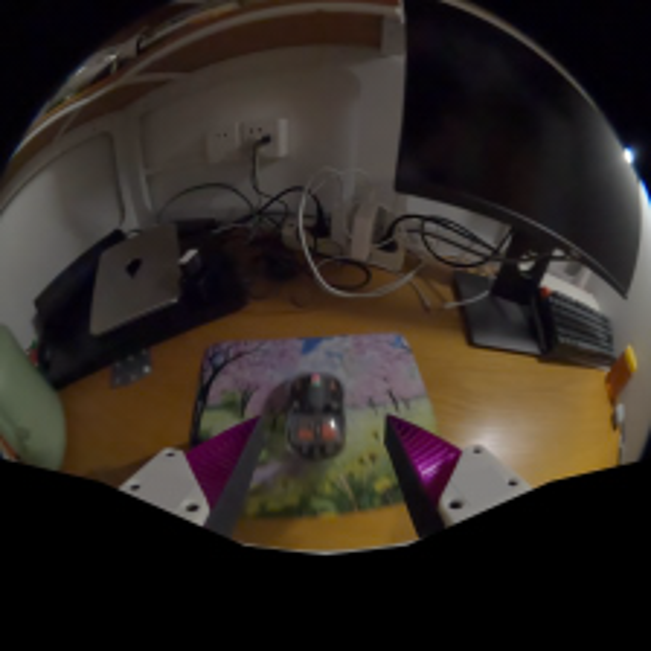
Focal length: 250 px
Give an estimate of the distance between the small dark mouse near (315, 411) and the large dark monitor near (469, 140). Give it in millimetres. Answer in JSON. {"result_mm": 310}
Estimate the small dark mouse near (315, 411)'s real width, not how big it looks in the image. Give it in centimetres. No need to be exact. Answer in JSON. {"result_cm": 5}
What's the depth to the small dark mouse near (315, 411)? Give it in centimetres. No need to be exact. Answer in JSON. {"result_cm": 22}
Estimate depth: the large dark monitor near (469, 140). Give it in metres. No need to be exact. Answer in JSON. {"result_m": 0.17}
